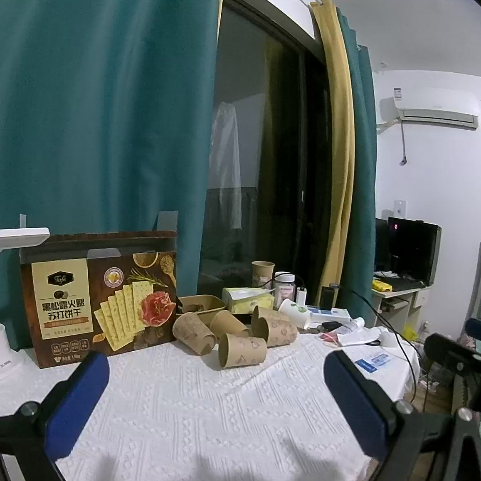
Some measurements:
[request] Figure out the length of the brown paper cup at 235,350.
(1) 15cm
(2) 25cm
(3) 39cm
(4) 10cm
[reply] 4
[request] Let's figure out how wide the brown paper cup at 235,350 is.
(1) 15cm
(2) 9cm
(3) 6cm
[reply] 3
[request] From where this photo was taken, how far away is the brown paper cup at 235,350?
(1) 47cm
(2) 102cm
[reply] 1
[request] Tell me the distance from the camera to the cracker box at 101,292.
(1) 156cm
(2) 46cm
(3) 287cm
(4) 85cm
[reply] 2
